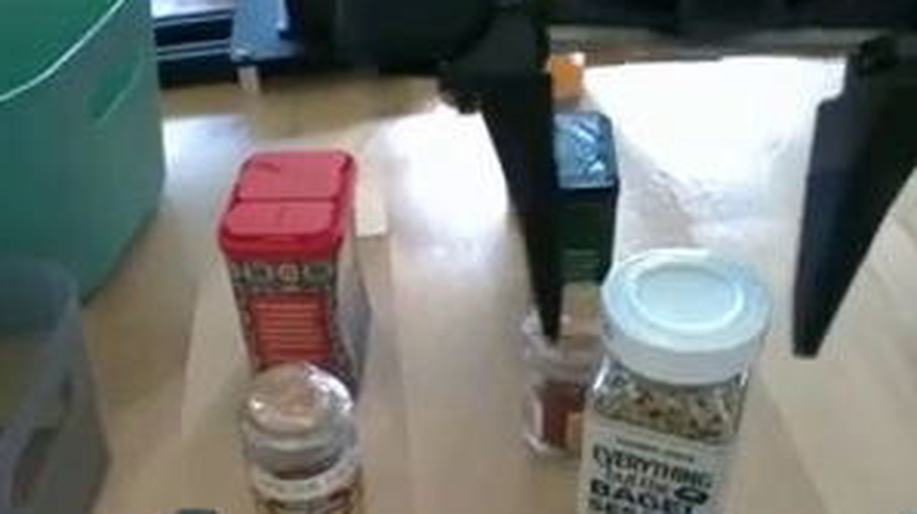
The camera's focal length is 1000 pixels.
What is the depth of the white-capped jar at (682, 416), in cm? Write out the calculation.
Physical span: about 4.1 cm
Edge pixels: (589, 402), (738, 425)
Apparent span = sqrt((738 - 589)^2 + (425 - 402)^2) = 151 px
Distance from the camera = focal length * physical span / apparent span = 1000 * 4.1 / 151 = 27.2 cm
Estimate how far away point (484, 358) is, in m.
0.423
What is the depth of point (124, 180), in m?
0.482
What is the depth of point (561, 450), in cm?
37.2
